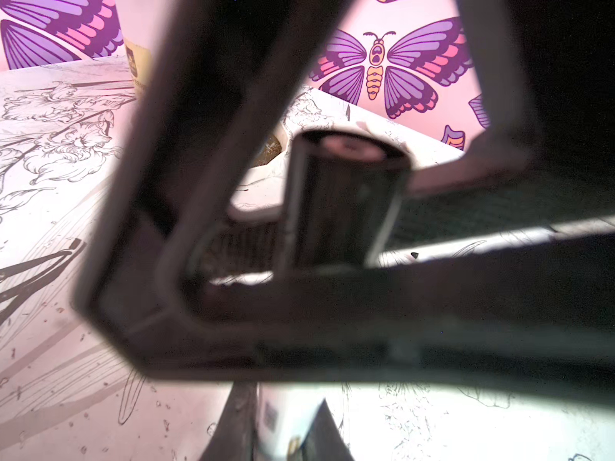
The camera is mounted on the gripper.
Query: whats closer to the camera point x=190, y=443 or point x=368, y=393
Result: point x=190, y=443
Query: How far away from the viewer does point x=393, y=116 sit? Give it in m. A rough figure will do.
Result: 0.52
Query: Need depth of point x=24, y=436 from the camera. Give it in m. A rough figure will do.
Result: 0.10
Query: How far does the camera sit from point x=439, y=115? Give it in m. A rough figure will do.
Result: 0.49
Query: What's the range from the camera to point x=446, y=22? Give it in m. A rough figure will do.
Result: 0.42
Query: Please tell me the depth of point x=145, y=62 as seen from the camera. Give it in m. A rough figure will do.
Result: 0.18
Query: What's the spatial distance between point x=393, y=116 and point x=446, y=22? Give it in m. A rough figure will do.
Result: 0.14
